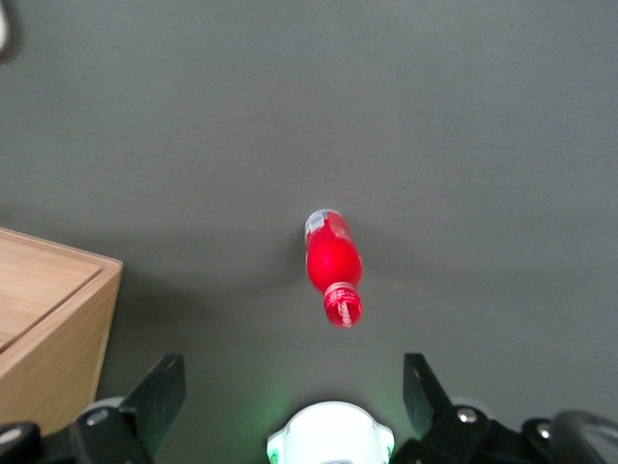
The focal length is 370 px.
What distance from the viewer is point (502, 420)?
56.0cm

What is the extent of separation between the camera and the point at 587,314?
508 mm

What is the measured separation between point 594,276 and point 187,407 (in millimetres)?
577

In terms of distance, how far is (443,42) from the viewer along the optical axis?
1.262 feet

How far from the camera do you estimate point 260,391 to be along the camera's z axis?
510 mm

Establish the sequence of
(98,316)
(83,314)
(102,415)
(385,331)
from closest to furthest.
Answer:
(102,415) → (83,314) → (98,316) → (385,331)

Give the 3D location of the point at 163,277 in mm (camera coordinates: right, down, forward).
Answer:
(-180, 54, 446)

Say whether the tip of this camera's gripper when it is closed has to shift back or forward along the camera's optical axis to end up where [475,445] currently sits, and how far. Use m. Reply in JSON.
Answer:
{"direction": "back", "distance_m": 0.072}

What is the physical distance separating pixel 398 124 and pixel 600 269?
1.115ft

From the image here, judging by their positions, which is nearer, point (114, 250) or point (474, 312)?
point (114, 250)

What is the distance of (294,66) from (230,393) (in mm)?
423

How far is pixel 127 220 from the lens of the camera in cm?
42.0

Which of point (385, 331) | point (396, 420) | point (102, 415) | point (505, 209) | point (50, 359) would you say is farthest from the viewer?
point (396, 420)

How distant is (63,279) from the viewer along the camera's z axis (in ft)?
1.218

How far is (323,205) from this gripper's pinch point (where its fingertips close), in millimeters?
290

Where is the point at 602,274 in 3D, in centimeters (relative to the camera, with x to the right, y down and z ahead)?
(38.4, 5.5, 48.9)

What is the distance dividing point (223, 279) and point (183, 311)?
0.067 meters

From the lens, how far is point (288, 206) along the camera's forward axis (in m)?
0.429

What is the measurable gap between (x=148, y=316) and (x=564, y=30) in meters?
0.572

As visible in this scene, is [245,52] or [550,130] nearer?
[245,52]

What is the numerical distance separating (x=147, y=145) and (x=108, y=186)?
0.064 meters

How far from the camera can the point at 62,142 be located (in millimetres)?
389

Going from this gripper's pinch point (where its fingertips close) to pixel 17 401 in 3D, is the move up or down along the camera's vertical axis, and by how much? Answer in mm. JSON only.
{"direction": "down", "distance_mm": 78}

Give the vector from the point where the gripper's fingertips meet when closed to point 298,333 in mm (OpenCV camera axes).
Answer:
(-9, 79, 330)

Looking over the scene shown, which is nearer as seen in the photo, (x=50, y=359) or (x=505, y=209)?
(x=50, y=359)

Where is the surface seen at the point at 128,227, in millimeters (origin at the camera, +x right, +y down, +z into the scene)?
(-211, -6, 423)

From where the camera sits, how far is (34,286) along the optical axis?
0.347 metres
